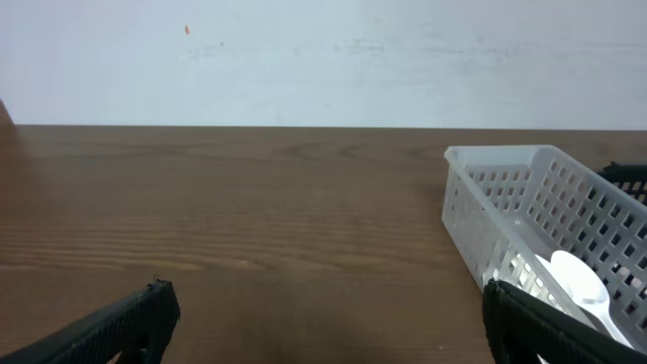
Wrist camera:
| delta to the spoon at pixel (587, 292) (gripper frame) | right: 22.8 cm, down: 13.8 cm, forward: 14.1 cm |
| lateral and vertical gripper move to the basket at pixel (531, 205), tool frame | right: 23.6 cm, down: 11.7 cm |
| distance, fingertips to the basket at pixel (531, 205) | 36.7 cm |
